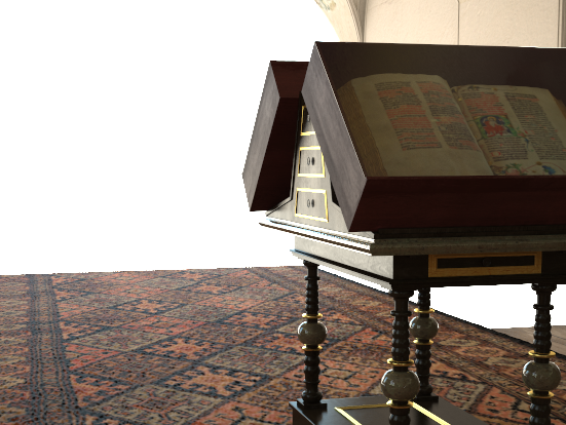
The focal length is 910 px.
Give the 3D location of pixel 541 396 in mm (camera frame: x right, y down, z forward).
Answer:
(1071, 765, 3790)

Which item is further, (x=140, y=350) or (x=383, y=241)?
(x=140, y=350)

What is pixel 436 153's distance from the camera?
3372 mm

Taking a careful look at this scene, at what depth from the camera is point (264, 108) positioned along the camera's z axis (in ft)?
14.8

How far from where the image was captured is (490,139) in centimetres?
349

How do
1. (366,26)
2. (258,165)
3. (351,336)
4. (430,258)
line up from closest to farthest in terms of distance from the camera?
(430,258)
(258,165)
(351,336)
(366,26)

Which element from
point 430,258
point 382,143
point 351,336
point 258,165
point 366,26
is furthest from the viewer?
point 366,26

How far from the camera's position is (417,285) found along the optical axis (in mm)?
3555

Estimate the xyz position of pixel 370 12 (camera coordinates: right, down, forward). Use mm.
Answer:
(1881, -4318, 20096)

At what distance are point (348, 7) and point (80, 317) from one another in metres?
13.4

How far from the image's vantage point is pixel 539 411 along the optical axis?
3802 mm

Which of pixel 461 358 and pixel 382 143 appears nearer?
pixel 382 143

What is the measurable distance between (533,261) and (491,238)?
307 mm

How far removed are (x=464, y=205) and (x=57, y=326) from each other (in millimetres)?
5489

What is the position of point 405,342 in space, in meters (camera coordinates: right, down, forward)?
(0.48, 0.52, 3.62)

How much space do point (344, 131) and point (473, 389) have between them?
302 centimetres

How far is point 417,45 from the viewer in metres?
3.84

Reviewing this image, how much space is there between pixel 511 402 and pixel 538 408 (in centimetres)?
181

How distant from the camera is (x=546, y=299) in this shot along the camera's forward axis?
3.79 metres

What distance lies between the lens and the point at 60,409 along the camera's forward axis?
17.5 feet

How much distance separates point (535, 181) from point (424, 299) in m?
1.64

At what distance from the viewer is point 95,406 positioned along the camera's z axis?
5.40 metres

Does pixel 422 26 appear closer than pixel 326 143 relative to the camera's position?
No
